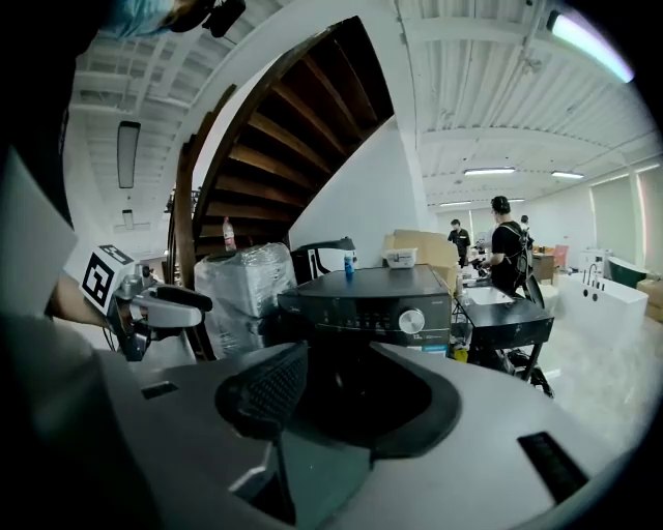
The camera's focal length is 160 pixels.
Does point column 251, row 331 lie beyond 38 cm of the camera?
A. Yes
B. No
A.

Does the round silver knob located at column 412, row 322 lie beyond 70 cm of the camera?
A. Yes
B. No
B.

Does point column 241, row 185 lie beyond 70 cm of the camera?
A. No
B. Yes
B.

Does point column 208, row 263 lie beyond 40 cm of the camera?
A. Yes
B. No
A.

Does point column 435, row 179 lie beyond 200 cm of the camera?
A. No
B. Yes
B.

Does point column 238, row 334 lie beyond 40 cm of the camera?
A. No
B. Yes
B.

